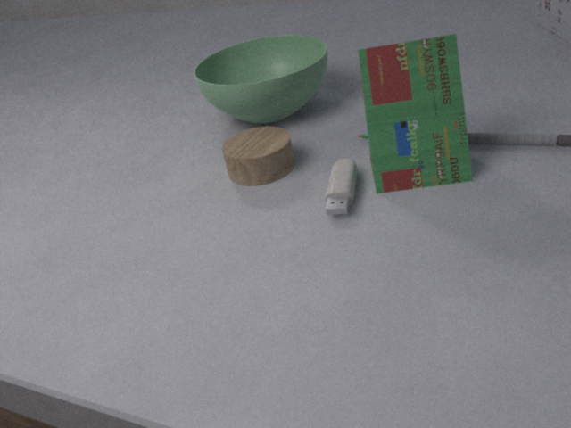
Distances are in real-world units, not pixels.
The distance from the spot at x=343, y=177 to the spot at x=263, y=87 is 10.5 centimeters.
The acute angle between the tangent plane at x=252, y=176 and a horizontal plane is 90 degrees.
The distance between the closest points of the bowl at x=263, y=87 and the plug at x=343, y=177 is 7.7 centimeters.
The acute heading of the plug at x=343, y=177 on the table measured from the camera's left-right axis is 79 degrees.
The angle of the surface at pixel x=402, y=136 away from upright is 28 degrees.
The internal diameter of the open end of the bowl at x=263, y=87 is 10.2 centimeters.
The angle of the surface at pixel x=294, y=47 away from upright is 12 degrees.
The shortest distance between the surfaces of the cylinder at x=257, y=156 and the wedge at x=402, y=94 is 5.1 centimeters.
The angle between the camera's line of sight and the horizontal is 33 degrees.
